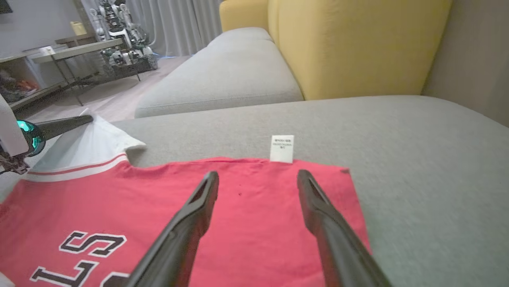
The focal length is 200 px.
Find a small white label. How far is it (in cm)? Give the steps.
Pixel: (282, 148)
Edges: (280, 162), (283, 135)
Span in pixels = sqrt((283 - 280)**2 + (162 - 135)**2) = 27 px
Actual span ~ 3.2 cm
Depth = focal length * actual span / span in pixels = 200 * 3.2 / 27 = 23.7 cm
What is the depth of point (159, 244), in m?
0.067
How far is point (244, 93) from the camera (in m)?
0.589
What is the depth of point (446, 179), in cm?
20.5
